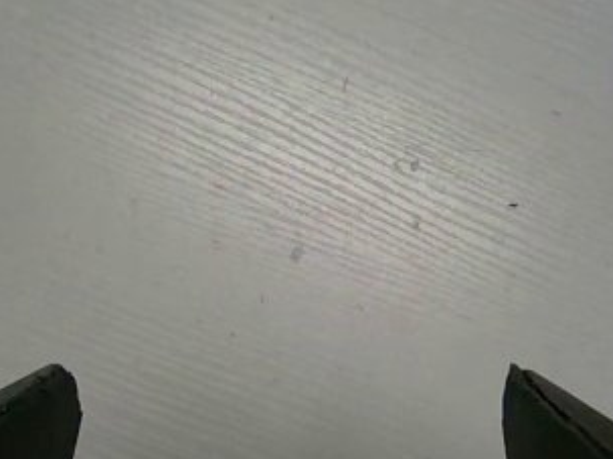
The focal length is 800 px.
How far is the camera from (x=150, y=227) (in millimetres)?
308

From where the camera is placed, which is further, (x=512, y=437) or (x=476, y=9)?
(x=476, y=9)

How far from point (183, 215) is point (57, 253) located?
51mm

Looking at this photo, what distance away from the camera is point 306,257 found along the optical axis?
305 millimetres

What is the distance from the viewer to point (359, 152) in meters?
0.309

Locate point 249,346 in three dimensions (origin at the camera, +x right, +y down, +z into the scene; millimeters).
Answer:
(-22, 45, 302)

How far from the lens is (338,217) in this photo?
12.06 inches

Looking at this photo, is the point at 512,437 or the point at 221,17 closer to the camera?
the point at 512,437

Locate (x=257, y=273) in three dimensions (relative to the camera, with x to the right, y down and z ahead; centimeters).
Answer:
(-1.9, 1.7, 30.5)

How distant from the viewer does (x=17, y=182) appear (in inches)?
12.28

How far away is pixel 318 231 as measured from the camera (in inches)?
12.04

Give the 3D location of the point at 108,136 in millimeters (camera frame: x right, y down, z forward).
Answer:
(-77, -36, 313)

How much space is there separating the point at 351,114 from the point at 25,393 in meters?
0.206

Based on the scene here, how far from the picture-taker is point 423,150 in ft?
1.010

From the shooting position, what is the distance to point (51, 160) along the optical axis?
12.30 inches

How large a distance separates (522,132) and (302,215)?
91mm

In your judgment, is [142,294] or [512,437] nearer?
[512,437]

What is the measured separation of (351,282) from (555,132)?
0.320ft

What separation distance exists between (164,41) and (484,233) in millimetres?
144

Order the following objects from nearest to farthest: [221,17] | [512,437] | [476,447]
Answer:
[512,437], [476,447], [221,17]

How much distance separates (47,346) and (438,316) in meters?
0.151

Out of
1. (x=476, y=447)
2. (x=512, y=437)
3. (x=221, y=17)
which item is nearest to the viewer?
(x=512, y=437)

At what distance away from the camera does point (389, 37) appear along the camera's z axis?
313 millimetres
